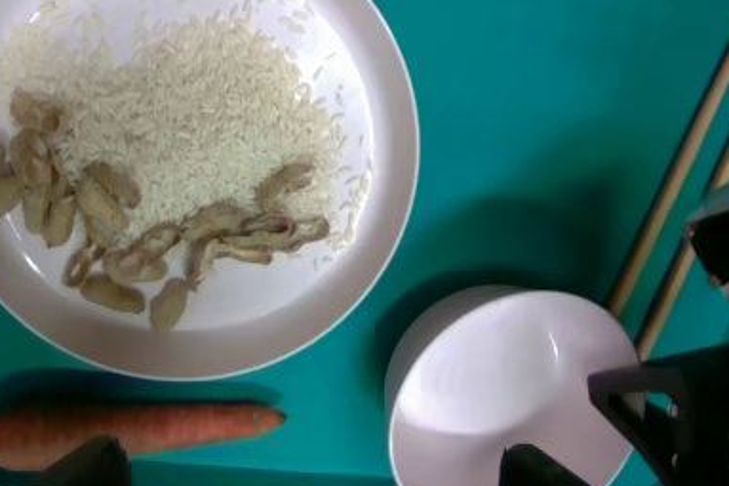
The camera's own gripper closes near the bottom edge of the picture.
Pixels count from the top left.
sideways move to the carrot at (29,435) (mm; use signs: + is right):
-118
end effector lateral offset to the white plate at (261,307) (mm; positive means right):
-24
end effector approach distance the carrot at (29,435) (mm):
123
